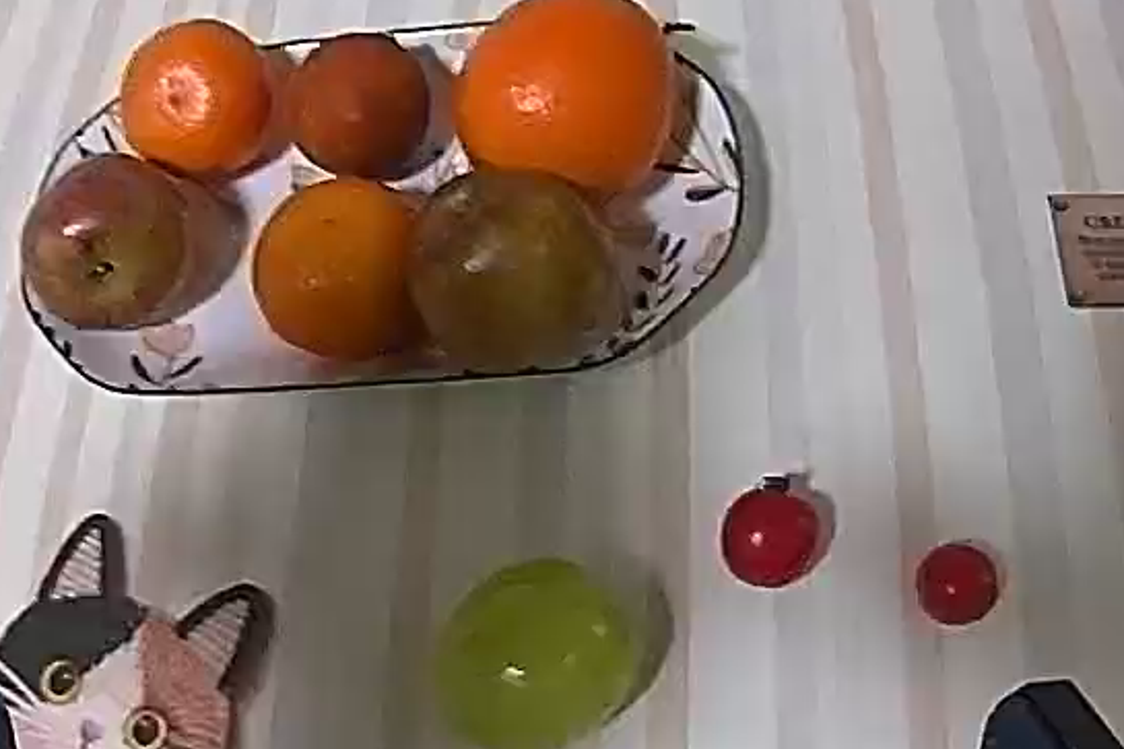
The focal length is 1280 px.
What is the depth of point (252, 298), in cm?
47.4
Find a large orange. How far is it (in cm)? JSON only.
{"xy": [564, 87], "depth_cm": 41.3}
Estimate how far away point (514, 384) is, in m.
0.45
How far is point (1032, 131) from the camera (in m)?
0.46
